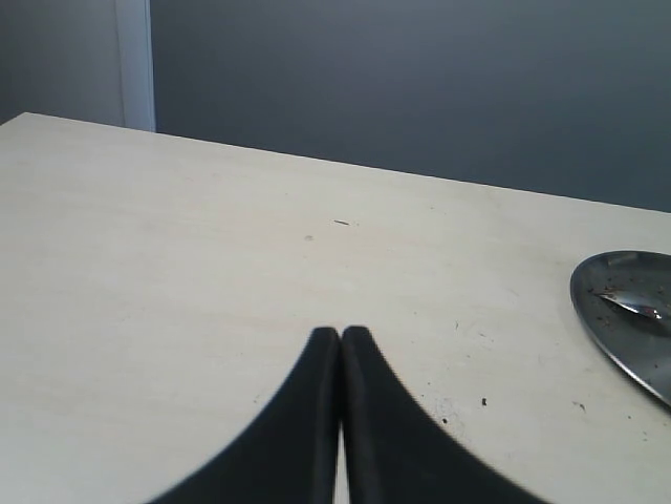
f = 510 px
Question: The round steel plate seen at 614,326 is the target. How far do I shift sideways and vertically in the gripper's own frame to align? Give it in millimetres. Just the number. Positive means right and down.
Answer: 252, 175

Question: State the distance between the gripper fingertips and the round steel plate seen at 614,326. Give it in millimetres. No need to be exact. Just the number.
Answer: 435

